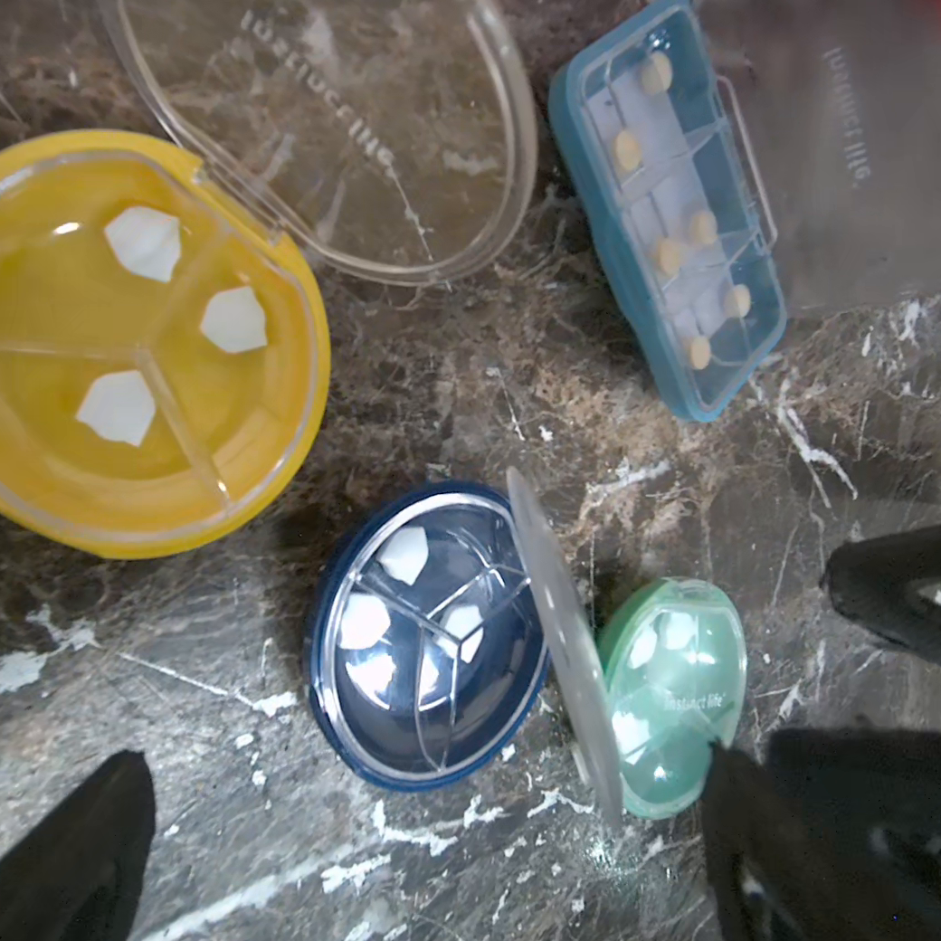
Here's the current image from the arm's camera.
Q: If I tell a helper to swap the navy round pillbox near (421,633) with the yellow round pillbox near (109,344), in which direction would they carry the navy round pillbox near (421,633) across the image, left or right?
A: Left
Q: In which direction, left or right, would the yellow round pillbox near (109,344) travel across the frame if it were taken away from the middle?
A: Left
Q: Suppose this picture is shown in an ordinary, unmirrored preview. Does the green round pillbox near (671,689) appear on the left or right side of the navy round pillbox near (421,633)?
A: Right
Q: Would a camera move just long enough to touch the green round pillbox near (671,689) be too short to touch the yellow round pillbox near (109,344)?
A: No
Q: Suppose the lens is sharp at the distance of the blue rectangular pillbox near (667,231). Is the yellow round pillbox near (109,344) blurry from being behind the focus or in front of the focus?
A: In front of the focus
